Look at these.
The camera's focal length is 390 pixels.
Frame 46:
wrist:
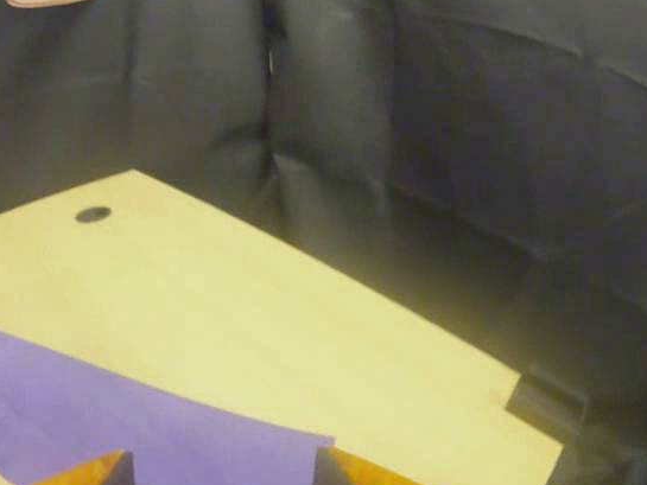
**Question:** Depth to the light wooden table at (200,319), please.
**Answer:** 25.8 centimeters

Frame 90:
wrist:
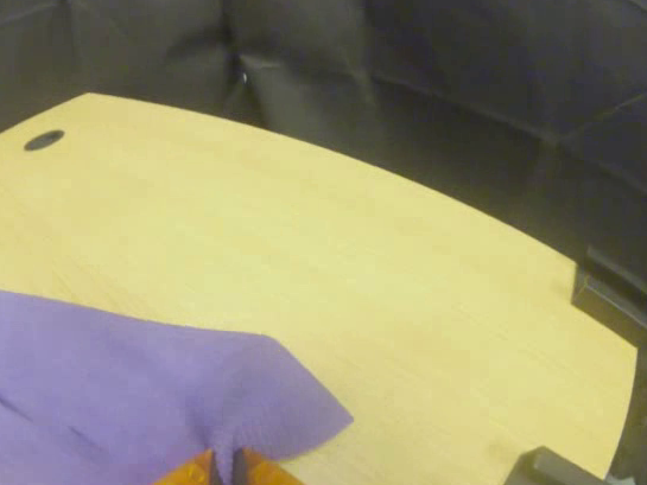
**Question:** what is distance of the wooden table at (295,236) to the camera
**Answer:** 25.0 centimeters

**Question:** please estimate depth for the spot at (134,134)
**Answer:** 36.6 centimeters

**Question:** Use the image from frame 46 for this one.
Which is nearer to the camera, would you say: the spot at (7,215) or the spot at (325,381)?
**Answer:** the spot at (325,381)

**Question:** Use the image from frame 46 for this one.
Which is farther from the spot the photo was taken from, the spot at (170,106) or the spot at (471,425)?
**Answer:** the spot at (170,106)

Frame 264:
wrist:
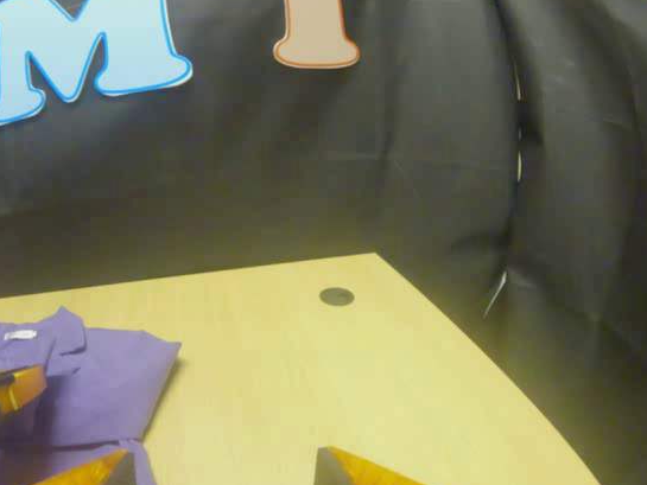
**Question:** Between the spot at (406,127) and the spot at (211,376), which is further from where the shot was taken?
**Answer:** the spot at (406,127)

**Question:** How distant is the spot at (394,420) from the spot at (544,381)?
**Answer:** 45.5 centimeters

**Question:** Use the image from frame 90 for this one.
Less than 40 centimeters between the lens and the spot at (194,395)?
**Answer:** yes

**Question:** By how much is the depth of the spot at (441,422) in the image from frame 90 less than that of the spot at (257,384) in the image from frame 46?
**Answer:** 5.5 centimeters

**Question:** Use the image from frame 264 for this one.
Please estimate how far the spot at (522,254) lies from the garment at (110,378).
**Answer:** 69.6 centimeters

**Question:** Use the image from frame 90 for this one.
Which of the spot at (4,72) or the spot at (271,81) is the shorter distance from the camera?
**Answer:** the spot at (4,72)

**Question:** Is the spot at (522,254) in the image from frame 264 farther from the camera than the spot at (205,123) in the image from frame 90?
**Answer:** yes

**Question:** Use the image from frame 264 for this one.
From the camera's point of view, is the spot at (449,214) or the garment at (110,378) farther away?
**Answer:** the spot at (449,214)

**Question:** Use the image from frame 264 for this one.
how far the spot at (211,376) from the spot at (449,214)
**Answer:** 52.3 centimeters

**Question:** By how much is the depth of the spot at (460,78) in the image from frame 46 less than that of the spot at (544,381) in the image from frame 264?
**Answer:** 13.4 centimeters

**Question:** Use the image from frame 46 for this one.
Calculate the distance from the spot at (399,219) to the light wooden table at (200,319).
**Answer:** 41.9 centimeters

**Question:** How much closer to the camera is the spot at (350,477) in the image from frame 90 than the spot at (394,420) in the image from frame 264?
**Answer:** 20.4 centimeters

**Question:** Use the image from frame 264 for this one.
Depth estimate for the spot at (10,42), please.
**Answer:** 38.3 centimeters

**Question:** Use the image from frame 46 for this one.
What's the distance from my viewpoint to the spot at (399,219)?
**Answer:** 60.4 centimeters

